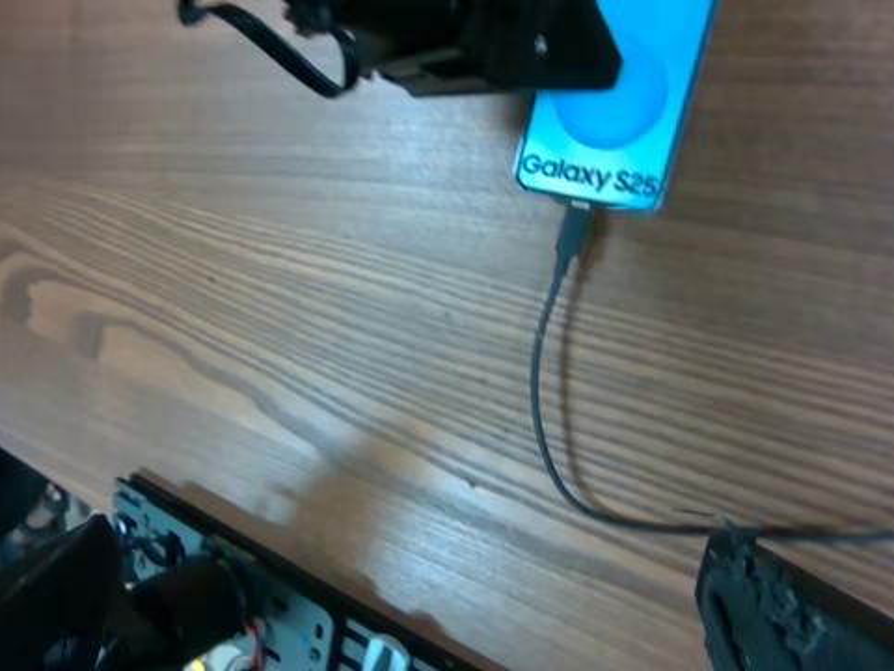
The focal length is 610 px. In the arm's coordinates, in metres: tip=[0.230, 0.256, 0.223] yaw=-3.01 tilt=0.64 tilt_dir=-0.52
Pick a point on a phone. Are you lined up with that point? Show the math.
Phone: at (604, 133)
Spot straight below the gripper: (653, 380)
Error right in the image: about -0.023 m
Error up in the image: about 0.118 m
Image right, in the arm's axes = (cos(yaw), sin(yaw)) = (cos(-3.01), sin(-3.01)) = (-0.991, -0.131)
Image up, in the arm's axes = (-sin(yaw), cos(yaw)) = (0.131, -0.991)
Move = error right * image right + error up * image up = -0.023 * (-0.991, -0.131) + 0.118 * (0.131, -0.991) = (0.038, -0.114) m
Target = tip + move = (0.230, 0.256) + (0.038, -0.114) = (0.268, 0.142) m
Length of the move = sqrt(0.038^2 + (-0.114)^2) = 0.120 m
Lined up (within 0.02 m)? 0.120 >= 0.02, so no
